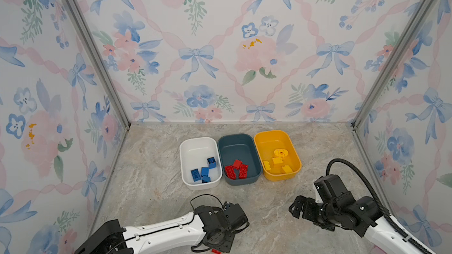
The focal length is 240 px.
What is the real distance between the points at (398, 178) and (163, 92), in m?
1.075
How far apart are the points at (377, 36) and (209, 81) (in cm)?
68.8
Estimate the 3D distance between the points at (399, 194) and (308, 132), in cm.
45.6
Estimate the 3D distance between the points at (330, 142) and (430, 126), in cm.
39.9
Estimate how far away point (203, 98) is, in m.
1.156
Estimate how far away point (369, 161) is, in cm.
114.5
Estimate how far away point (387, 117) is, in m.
1.033
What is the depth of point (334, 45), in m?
0.958
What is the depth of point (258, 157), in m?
1.020
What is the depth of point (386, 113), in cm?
104.8
